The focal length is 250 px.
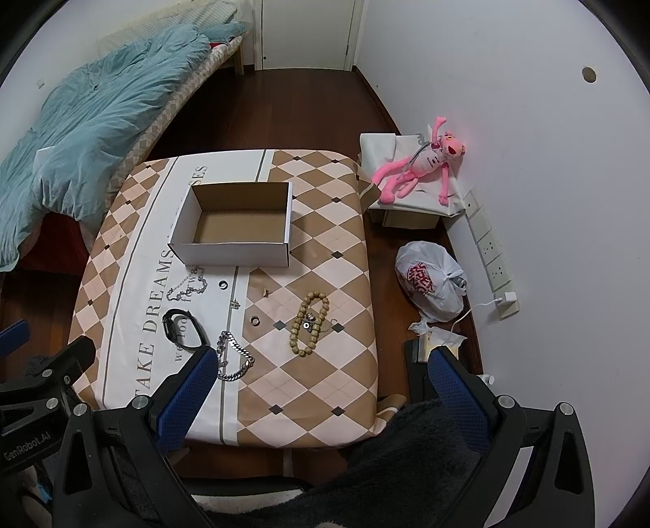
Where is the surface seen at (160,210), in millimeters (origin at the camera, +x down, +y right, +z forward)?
(-134, -333, 423)

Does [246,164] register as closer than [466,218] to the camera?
Yes

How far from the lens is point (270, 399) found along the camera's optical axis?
0.307m

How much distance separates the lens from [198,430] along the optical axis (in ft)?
0.897

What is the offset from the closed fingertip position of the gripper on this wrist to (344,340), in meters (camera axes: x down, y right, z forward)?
(0.055, 0.030, 0.223)

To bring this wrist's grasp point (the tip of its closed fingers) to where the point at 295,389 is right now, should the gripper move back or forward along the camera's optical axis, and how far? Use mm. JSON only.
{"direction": "forward", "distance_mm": 188}

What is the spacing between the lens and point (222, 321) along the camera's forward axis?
1.141 feet

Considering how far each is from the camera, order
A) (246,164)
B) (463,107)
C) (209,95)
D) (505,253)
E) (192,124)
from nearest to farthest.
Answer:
(246,164) → (505,253) → (463,107) → (192,124) → (209,95)

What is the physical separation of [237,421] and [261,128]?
4.787 feet

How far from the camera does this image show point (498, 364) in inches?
24.47

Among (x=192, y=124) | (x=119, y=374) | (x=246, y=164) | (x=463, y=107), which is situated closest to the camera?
(x=119, y=374)

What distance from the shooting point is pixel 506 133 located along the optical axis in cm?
49.5

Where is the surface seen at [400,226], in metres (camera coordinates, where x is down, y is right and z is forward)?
(-0.187, 0.294, 0.904)

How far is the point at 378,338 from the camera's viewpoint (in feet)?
2.661

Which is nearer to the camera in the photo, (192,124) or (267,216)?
(267,216)

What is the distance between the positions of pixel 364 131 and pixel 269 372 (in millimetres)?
1463

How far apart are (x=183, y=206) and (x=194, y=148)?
1127 millimetres

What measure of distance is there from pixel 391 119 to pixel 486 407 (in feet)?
5.406

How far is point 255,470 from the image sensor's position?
1.931 feet

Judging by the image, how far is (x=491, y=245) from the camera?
2.185 feet

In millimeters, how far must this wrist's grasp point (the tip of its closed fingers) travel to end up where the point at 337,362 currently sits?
226

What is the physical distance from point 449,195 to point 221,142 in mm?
1194

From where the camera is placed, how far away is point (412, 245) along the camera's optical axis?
0.872 metres

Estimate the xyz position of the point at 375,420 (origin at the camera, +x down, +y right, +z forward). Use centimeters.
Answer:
(20.7, 7.5, 31.1)

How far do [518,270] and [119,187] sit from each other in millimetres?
1147

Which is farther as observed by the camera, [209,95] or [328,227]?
[209,95]

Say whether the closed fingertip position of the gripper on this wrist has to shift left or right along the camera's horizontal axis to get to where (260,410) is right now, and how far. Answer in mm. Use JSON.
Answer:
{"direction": "left", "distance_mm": 86}
